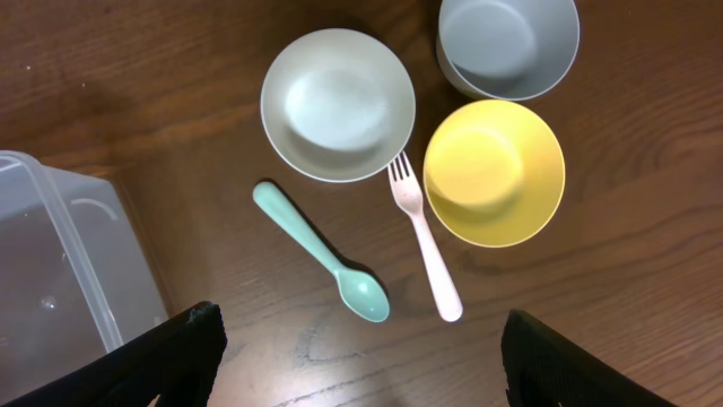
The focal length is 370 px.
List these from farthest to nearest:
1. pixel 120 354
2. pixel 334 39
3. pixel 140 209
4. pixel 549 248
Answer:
pixel 549 248 > pixel 140 209 > pixel 334 39 > pixel 120 354

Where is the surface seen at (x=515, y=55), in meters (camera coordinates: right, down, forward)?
(0.147, -0.136, 0.339)

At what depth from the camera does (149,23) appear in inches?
12.50

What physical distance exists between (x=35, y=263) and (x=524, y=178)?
1.416 ft

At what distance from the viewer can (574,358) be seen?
6.7cm

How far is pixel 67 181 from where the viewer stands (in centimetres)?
25.2

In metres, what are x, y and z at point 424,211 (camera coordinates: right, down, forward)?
(0.060, 0.009, 0.335)

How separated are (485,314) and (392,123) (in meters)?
0.194

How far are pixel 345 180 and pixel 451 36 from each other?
0.169 metres

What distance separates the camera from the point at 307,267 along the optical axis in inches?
12.83

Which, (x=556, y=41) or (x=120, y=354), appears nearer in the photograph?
(x=120, y=354)

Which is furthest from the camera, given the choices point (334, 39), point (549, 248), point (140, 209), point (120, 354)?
point (549, 248)

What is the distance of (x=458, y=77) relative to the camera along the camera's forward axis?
0.304 metres

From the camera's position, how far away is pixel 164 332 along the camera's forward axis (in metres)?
0.073

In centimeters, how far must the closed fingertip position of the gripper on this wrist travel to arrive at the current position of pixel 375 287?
23.4

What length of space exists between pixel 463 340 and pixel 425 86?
9.31 inches

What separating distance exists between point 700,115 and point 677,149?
0.138 feet

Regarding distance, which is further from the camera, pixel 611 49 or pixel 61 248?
pixel 611 49

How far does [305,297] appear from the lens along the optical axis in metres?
0.325

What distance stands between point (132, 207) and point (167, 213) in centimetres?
3.0

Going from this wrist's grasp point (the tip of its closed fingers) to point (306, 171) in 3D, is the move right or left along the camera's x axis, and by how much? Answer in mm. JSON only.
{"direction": "left", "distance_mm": 42}

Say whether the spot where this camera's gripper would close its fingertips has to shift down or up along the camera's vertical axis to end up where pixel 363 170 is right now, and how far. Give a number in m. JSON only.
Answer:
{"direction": "up", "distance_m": 0.061}

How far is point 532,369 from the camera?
0.079m

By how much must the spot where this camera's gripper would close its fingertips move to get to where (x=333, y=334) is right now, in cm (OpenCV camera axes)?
(-2.2, 8.3, 23.2)

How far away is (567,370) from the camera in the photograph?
6.6cm

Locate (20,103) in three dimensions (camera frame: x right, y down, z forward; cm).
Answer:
(-28.6, -8.4, 30.8)

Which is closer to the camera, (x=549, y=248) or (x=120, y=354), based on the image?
(x=120, y=354)
